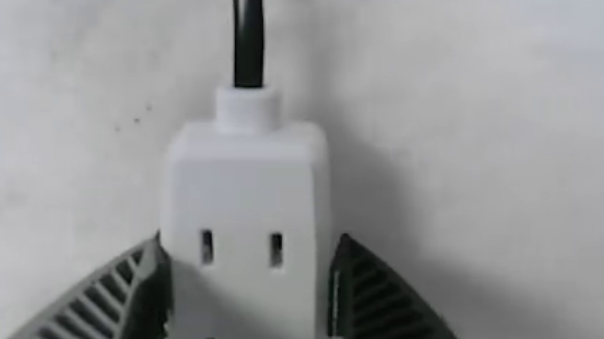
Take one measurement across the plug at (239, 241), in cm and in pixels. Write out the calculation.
Physical span ≈ 2.9 cm
Endpoints: (162, 241), (331, 241)
Apparent span = 331 - 162 = 169 px
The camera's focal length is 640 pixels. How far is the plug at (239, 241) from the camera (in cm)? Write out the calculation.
Distance from the camera = focal length · physical span / apparent span = 640 · 2.9 / 169 = 11.0 cm
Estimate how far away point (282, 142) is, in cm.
10.7
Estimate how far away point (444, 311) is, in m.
0.135
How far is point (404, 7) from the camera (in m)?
0.117
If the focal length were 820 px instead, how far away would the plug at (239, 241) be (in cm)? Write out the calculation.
Distance from the camera = focal length · physical span / apparent span = 820 · 2.9 / 169 = 14.1 cm
